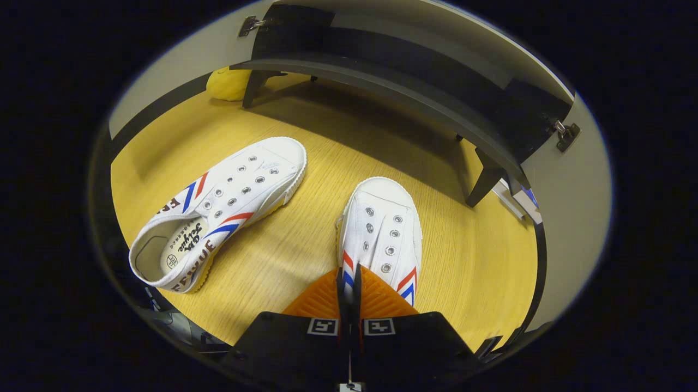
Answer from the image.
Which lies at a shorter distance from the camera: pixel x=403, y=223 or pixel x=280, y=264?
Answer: Pixel x=280, y=264.
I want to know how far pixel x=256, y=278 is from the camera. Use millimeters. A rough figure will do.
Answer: 112mm.
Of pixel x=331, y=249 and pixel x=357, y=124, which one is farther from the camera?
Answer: Pixel x=357, y=124.
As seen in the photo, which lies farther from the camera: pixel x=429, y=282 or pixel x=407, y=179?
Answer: Pixel x=407, y=179.
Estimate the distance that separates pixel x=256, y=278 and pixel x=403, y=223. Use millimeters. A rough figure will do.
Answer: 137mm.
